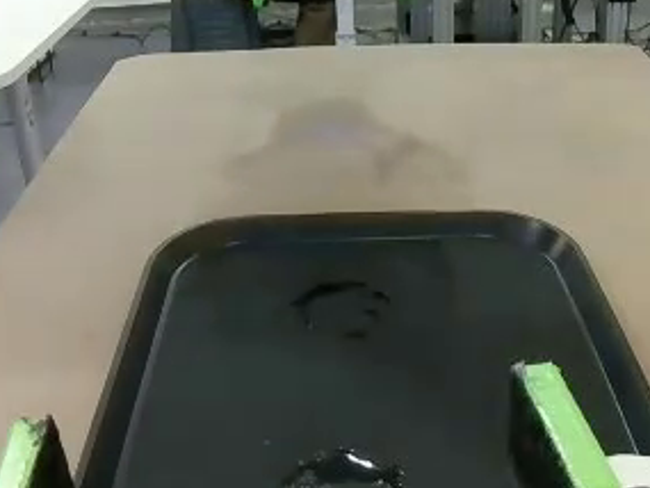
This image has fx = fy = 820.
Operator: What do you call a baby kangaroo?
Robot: A baby kangaroo is called a joey.
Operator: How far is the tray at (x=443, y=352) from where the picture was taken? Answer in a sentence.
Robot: The tray at (x=443, y=352) is at a depth of 17.3 inches.
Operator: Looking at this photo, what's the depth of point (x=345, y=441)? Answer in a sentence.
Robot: The distance from the camera to point (x=345, y=441) comes out to 15.1 inches.
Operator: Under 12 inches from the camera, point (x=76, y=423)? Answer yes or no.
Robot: No
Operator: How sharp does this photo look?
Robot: It looks fairly soft and low in resolution, without much crisp detail.
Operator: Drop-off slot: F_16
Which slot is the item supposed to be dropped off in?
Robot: It should go in slot F_16.
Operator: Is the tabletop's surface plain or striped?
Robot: Plain
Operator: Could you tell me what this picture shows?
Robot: A dark tray with some shiny wet-looking marks sits on a light tan table, with two green-edged gripper fingers reaching in from the bottom of the view.
